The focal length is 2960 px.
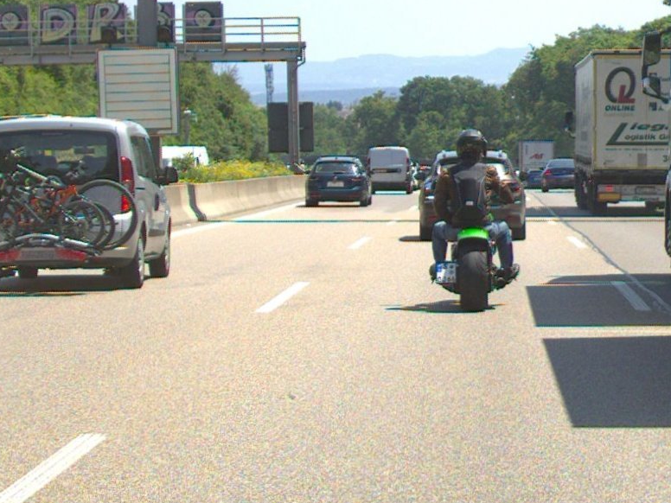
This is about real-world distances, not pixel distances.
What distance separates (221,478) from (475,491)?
3.98ft

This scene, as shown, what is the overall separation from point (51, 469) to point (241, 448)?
4.24 ft

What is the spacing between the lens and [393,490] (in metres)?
12.8

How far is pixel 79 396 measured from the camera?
17.4 meters

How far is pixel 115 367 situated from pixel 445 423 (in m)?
4.43

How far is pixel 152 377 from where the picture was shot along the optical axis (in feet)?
61.8

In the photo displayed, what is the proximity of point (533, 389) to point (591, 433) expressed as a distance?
9.09 ft

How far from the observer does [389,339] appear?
2234 cm

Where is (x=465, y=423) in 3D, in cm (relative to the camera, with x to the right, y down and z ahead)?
(69, 91, 1570)

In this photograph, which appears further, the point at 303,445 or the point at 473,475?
the point at 303,445

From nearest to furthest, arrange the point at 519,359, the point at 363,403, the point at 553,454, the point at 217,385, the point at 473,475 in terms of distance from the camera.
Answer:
the point at 473,475 → the point at 553,454 → the point at 363,403 → the point at 217,385 → the point at 519,359

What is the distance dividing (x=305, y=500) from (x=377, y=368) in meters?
7.19

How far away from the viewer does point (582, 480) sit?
42.8 ft

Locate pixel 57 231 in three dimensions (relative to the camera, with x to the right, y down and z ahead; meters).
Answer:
(-2.79, -0.21, 29.98)

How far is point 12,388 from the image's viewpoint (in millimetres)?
18011

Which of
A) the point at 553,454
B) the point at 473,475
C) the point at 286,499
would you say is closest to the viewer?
the point at 286,499

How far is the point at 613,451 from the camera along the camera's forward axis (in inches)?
567

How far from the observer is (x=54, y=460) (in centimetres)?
1387

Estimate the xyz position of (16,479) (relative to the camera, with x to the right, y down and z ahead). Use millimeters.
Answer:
(-1403, 997, 13228)

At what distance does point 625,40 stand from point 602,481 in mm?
57554

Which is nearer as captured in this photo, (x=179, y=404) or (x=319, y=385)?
(x=179, y=404)

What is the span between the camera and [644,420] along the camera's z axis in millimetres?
15852

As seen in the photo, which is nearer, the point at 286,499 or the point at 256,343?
the point at 286,499
